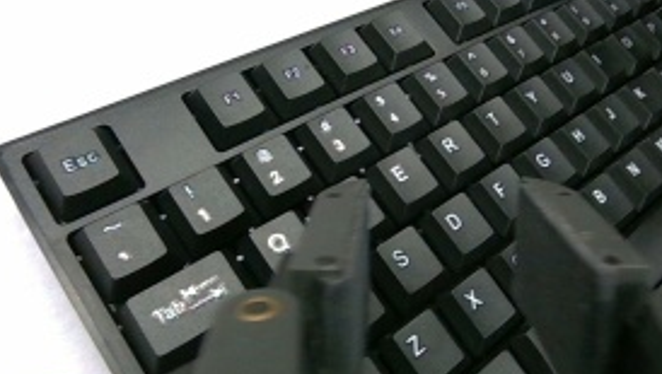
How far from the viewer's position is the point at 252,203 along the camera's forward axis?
130 millimetres

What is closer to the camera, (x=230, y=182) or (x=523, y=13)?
(x=230, y=182)

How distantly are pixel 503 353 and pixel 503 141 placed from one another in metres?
0.059

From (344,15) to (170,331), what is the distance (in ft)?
0.413

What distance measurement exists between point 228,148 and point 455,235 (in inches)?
2.41

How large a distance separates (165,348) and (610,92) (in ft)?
0.520

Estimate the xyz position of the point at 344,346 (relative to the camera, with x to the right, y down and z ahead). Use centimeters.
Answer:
(0.2, 2.3, 7.5)

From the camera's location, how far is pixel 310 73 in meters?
0.144

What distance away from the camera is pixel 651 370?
2.32 inches

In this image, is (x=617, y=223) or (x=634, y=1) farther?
(x=634, y=1)

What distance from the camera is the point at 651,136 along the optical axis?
162 mm

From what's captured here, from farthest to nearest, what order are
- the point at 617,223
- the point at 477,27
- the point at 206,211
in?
the point at 477,27, the point at 617,223, the point at 206,211

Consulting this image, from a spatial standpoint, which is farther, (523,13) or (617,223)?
(523,13)

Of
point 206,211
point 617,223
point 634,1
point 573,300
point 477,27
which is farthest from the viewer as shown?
point 634,1

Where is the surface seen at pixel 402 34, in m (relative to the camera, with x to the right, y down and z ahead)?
(0.022, -0.046, 0.156)

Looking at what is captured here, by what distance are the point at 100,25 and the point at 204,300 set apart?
0.326 feet

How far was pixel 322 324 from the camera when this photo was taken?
2.86 inches

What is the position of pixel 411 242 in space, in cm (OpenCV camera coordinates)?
(2.0, 1.4, 12.8)

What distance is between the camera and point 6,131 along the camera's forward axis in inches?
5.76

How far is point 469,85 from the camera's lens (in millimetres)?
158

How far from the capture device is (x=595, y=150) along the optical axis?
0.153m

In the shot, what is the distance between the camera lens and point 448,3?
0.166 meters

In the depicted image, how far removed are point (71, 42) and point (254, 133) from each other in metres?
0.068
